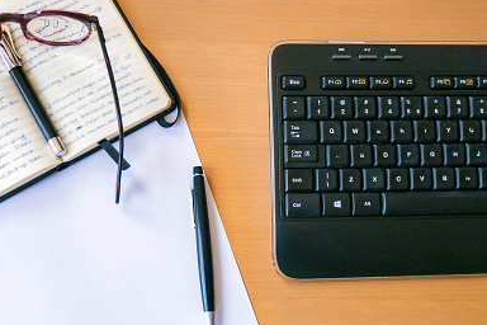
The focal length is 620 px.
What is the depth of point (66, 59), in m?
0.461
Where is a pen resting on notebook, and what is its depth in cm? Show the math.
Pixel: (28, 92)
Edge pixels: (1, 26), (60, 155)
Apparent size = sqrt((60 - 1)**2 + (155 - 26)**2) = 142 px
Real size ~ 10.3 cm
Distance = focal length * real size / apparent size = 620 * 10.3 / 142 = 45.0 cm
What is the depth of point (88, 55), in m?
0.463
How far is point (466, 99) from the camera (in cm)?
44.8
